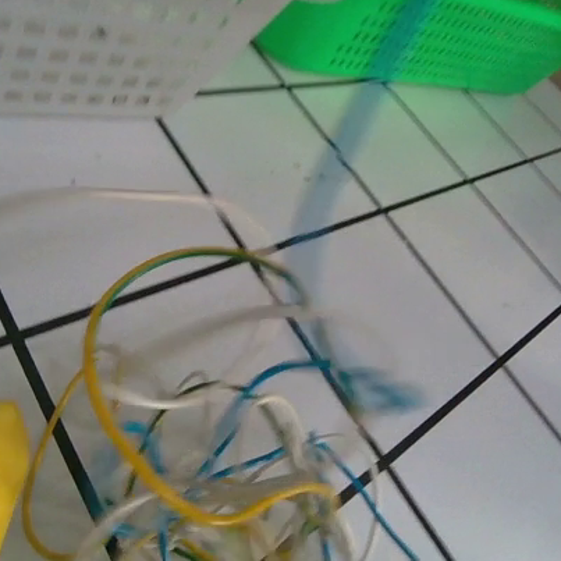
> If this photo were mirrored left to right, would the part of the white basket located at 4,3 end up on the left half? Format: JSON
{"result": "no"}
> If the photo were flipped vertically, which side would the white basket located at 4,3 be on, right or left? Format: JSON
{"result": "left"}
